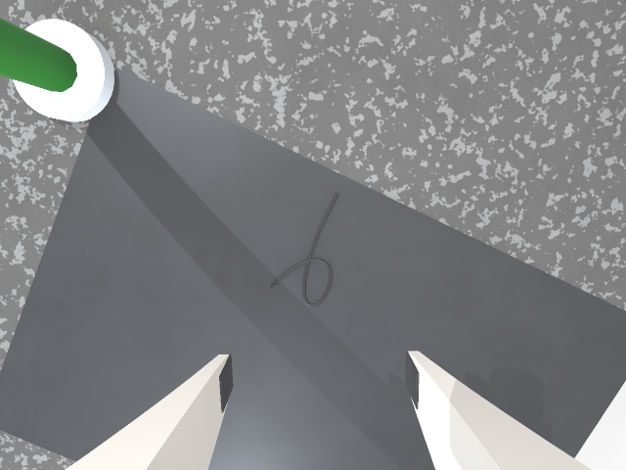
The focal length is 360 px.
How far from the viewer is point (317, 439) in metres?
0.423

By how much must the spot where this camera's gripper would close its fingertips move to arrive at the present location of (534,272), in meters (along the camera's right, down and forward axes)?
(0.234, -0.012, 0.248)

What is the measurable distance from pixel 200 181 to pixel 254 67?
12.7 cm

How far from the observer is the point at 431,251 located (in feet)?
1.268

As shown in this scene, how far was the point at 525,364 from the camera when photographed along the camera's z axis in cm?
40.5

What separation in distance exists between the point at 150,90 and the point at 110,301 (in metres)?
0.227

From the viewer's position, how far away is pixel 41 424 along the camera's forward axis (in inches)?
16.71

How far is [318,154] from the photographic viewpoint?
0.374 metres

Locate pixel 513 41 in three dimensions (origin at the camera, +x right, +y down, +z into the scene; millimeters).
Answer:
(194, -188, 355)

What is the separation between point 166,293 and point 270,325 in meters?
0.118

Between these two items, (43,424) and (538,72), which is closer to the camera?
(538,72)

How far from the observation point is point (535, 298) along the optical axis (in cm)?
39.3

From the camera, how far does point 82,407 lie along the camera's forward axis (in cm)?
42.1

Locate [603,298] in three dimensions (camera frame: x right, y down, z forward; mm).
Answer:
(313, 68, 393)

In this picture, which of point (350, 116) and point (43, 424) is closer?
point (350, 116)

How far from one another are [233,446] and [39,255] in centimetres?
30.5

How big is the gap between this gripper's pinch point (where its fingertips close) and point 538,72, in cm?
37.4

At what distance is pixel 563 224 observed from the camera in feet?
1.252

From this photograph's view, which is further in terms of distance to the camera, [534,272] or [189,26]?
[534,272]

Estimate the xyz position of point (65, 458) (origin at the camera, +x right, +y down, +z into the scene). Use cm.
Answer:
(-29.4, 26.5, 43.3)

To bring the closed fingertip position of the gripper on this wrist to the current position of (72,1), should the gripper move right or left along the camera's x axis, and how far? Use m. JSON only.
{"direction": "left", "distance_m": 0.236}

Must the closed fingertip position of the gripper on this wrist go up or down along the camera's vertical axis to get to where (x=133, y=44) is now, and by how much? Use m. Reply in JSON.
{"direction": "up", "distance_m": 0.239}

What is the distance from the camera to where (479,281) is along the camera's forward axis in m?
0.391

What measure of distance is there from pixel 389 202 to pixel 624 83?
0.837 ft

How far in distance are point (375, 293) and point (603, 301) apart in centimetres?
24.6
